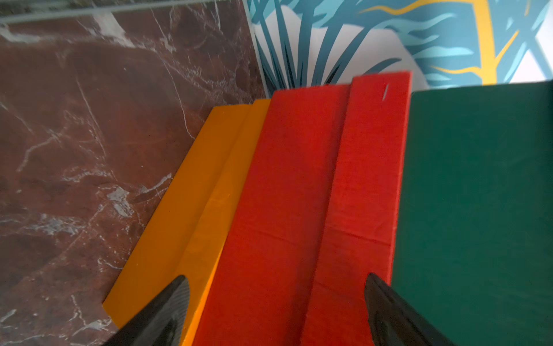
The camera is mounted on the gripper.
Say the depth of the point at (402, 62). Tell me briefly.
294 millimeters or so.

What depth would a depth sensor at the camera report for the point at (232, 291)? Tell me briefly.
145 millimeters, roughly.

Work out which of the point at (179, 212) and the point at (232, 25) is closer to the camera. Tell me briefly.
The point at (179, 212).

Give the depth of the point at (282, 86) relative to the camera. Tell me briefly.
Somewhere near 405 millimeters.

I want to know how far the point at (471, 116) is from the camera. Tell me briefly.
Somewhere near 135 millimeters.

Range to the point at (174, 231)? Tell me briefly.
Depth: 197 millimeters.

